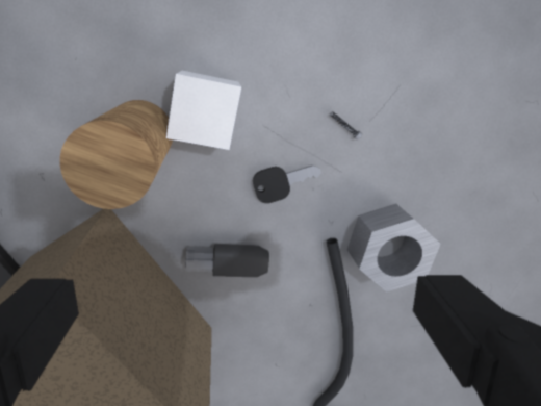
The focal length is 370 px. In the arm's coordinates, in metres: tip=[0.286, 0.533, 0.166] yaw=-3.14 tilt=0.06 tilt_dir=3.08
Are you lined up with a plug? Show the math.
Plug: pixel (228, 260)
Spot straight below the gripper: (232, 170)
Gap right in the image ≈ -0.003 m
Gap up in the image ≈ -0.047 m
Image right, in the arm's axes = (cos(yaw), sin(yaw)) = (cos(-3.14), sin(-3.14)) = (-1.000, -0.002)
Image up, in the arm's axes = (-sin(yaw), cos(yaw)) = (0.002, -1.000)
Move = gap right × image right + gap up × image up = -0.003 × (-1.000, -0.002) + (-0.047) × (0.002, -1.000) = (0.003, 0.047) m
Target = tip + move = (0.286, 0.533) + (0.003, 0.047) = (0.289, 0.580) m
Distance to move = √(0.003² + 0.047²) = 0.047 m
Lined up (within 0.02 m)? 0.047 ≥ 0.02, so no
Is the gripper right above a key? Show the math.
Key: pixel (280, 181)
Spot straight below the gripper: (232, 170)
Gap right in the image ≈ 0.026 m
Gap up in the image ≈ -0.006 m
Image right, in the arm's axes = (cos(yaw), sin(yaw)) = (cos(-3.14), sin(-3.14)) = (-1.000, -0.002)
Image up, in the arm's axes = (-sin(yaw), cos(yaw)) = (0.002, -1.000)
Move = gap right × image right + gap up × image up = 0.026 × (-1.000, -0.002) + (-0.006) × (0.002, -1.000) = (-0.026, 0.006) m
Target = tip + move = (0.286, 0.533) + (-0.026, 0.006) = (0.260, 0.539) m
Distance to move = √((-0.026)² + 0.006²) = 0.027 m
Lined up (within 0.02 m)? 0.027 ≥ 0.02, so no
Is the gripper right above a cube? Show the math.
Cube: pixel (203, 109)
Spot straight below the gripper: (232, 170)
Gap right in the image ≈ -0.012 m
Gap up in the image ≈ 0.037 m
Image right, in the arm's axes = (cos(yaw), sin(yaw)) = (cos(-3.14), sin(-3.14)) = (-1.000, -0.002)
Image up, in the arm's axes = (-sin(yaw), cos(yaw)) = (0.002, -1.000)
Move = gap right × image right + gap up × image up = -0.012 × (-1.000, -0.002) + 0.037 × (0.002, -1.000) = (0.012, -0.037) m
Target = tip + move = (0.286, 0.533) + (0.012, -0.037) = (0.298, 0.496) m
Distance to move = √(0.012² + (-0.037)²) = 0.039 m
Lined up (within 0.02 m)? 0.039 ≥ 0.02, so no
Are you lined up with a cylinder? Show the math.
Cylinder: pixel (117, 154)
Spot straight below the gripper: (232, 170)
Gap right in the image ≈ -0.042 m
Gap up in the image ≈ 0.026 m
Image right, in the arm's axes = (cos(yaw), sin(yaw)) = (cos(-3.14), sin(-3.14)) = (-1.000, -0.002)
Image up, in the arm's axes = (-sin(yaw), cos(yaw)) = (0.002, -1.000)
Move = gap right × image right + gap up × image up = -0.042 × (-1.000, -0.002) + 0.026 × (0.002, -1.000) = (0.042, -0.026) m
Target = tip + move = (0.286, 0.533) + (0.042, -0.026) = (0.328, 0.507) m
Distance to move = √(0.042² + (-0.026)²) = 0.049 m
Lined up (within 0.02 m)? 0.049 ≥ 0.02, so no
